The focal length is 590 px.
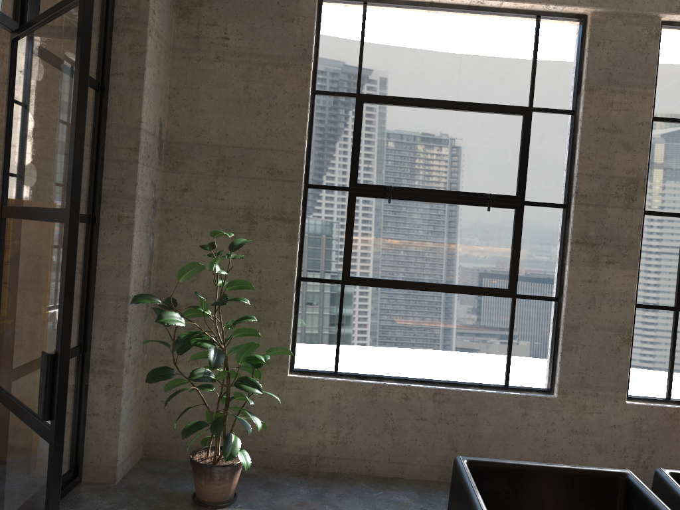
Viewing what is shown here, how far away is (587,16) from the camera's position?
3877 millimetres

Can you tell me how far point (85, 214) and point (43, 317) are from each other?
1.32m

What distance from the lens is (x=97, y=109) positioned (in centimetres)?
336

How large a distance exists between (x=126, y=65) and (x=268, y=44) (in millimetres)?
927

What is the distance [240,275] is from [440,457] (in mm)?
1795

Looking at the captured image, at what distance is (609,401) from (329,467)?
1905mm

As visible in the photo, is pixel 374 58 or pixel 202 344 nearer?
pixel 202 344

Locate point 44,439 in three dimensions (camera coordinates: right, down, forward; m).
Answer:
(-1.03, 0.64, 2.05)

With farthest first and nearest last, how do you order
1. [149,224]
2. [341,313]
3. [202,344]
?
1. [341,313]
2. [149,224]
3. [202,344]

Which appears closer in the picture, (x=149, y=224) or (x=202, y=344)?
(x=202, y=344)

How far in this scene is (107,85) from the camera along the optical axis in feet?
11.2

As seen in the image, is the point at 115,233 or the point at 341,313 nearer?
the point at 115,233

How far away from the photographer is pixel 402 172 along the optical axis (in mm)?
3937

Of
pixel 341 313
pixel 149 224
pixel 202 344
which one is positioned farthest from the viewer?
pixel 341 313

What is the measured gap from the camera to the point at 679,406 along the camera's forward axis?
154 inches

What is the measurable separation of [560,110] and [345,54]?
1.47 m

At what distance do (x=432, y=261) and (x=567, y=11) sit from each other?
186cm

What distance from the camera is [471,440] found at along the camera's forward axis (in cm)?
391

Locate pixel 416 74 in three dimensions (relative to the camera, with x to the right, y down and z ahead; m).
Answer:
(0.51, -1.20, 3.92)

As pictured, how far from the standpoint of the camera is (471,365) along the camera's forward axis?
3.97 meters

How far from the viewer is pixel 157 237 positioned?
12.7ft

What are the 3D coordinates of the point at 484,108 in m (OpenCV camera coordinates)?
(0.96, -0.97, 3.92)

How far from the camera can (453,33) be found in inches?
154
